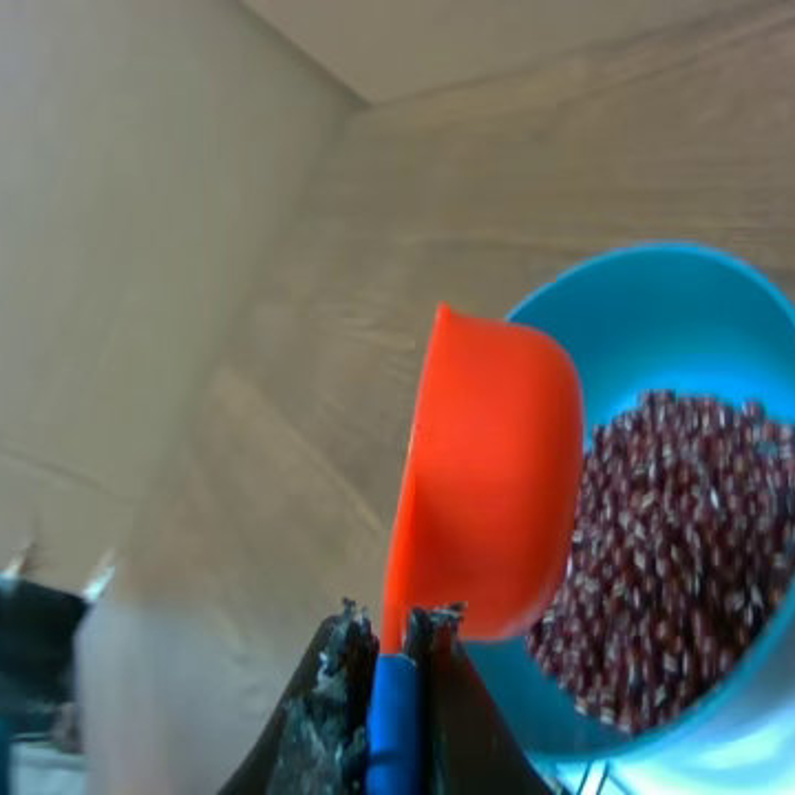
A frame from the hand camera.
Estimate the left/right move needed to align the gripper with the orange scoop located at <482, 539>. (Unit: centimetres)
right 1.2 centimetres
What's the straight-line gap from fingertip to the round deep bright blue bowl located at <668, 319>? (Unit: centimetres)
approx. 20.4 centimetres
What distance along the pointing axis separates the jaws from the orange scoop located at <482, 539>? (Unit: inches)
approx. 0.9 inches
